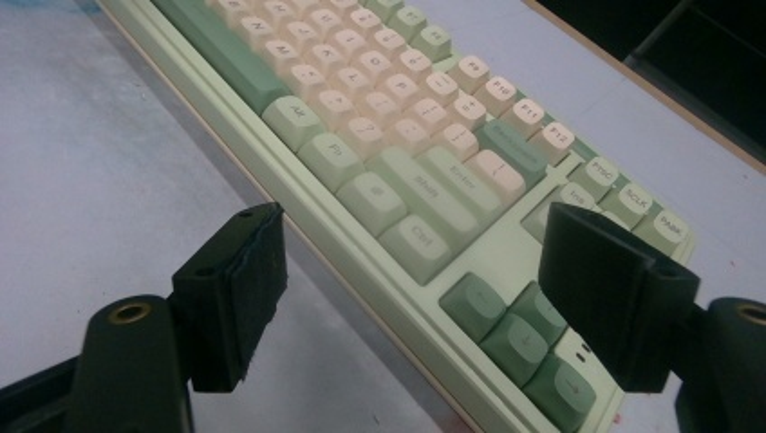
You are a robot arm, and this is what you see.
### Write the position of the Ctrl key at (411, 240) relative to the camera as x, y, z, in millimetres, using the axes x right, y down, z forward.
10, 8, 136

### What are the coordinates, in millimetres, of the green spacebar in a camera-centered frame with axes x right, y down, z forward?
-58, -62, 162

